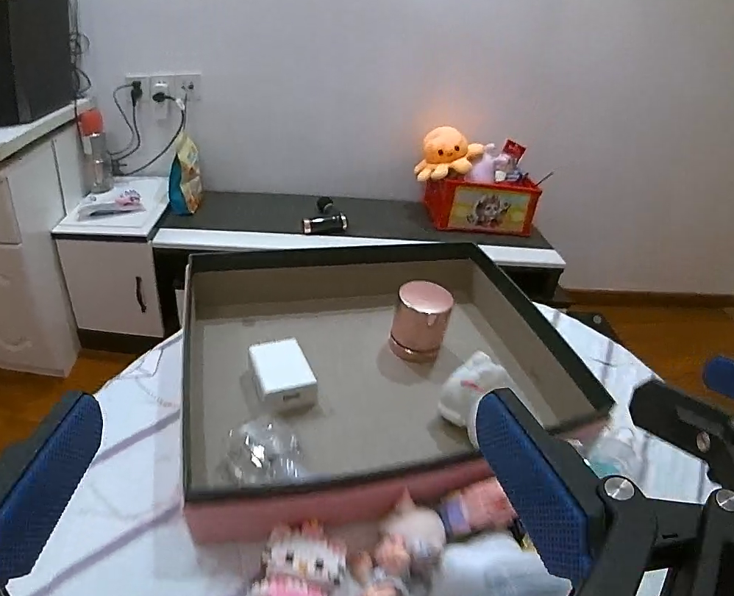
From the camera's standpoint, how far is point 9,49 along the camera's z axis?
0.73 metres

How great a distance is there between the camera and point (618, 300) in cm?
187.5

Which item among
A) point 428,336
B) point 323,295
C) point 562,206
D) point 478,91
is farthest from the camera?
point 562,206

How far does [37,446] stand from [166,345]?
300 millimetres

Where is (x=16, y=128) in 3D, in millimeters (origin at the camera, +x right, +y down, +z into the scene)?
(-867, -421, 827)

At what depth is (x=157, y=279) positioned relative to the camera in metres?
1.14

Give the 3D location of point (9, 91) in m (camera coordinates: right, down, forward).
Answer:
(-0.895, -0.526, 0.797)

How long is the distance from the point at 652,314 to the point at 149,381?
220.3 centimetres

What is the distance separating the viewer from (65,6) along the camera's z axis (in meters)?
0.89

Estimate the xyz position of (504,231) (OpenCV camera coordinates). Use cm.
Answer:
(43.3, -19.6, 135.4)

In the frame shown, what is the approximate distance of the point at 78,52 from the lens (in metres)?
1.05

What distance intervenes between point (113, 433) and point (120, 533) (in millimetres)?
81

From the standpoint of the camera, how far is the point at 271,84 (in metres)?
1.22

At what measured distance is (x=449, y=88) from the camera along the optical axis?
129.9cm

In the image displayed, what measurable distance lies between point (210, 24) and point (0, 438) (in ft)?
4.41

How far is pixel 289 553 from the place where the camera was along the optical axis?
0.679 ft

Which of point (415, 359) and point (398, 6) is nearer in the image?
point (415, 359)

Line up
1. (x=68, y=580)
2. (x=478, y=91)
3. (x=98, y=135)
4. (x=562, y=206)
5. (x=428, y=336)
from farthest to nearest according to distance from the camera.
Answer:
(x=562, y=206)
(x=478, y=91)
(x=98, y=135)
(x=428, y=336)
(x=68, y=580)

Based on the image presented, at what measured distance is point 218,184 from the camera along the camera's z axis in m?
1.38

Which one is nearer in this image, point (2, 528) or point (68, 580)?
point (2, 528)

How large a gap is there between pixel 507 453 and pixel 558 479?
0.82 inches

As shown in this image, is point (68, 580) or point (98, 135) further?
point (98, 135)

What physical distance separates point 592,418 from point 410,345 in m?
0.16
